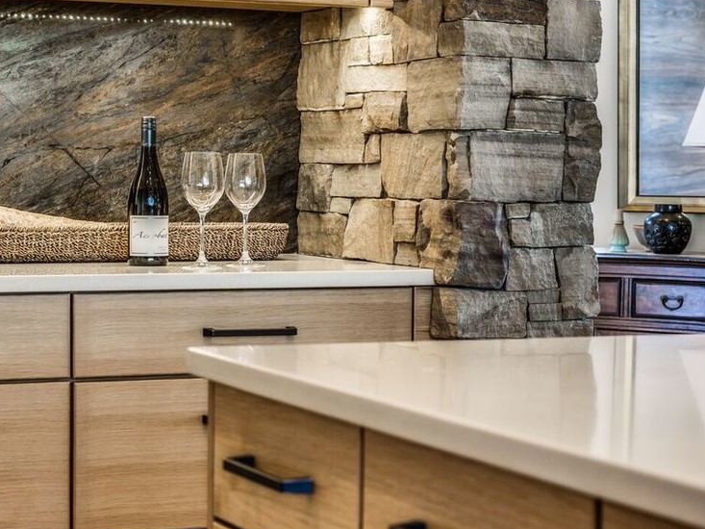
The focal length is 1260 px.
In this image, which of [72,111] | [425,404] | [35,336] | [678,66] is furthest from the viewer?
[678,66]

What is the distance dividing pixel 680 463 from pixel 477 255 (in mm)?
1849

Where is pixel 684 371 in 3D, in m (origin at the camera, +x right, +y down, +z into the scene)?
(0.35, 0.11, 1.34)

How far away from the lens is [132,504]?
2517mm

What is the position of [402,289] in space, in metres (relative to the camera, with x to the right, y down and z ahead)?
(0.11, 0.05, 2.71)

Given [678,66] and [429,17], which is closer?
[429,17]

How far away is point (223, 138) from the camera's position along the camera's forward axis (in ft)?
10.5

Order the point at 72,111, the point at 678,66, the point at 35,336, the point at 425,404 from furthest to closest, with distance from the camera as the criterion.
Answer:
1. the point at 678,66
2. the point at 72,111
3. the point at 35,336
4. the point at 425,404

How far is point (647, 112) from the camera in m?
4.54

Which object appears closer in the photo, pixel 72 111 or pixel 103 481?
pixel 103 481

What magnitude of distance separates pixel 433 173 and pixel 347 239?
412 mm

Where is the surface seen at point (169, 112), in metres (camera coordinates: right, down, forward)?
(-0.46, -0.38, 3.15)

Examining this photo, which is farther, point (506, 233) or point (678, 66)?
point (678, 66)

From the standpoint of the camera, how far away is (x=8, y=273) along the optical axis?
97.7 inches

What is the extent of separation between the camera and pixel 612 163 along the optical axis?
4.67 m

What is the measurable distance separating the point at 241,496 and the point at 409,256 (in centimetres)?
148

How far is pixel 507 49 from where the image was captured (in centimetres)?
271

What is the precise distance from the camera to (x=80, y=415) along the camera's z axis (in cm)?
247

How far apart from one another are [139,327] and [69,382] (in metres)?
0.17

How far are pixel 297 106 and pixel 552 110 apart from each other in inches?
30.4

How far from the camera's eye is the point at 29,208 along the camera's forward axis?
9.92ft

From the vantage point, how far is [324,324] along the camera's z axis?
104 inches

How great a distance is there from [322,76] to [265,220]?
41 centimetres
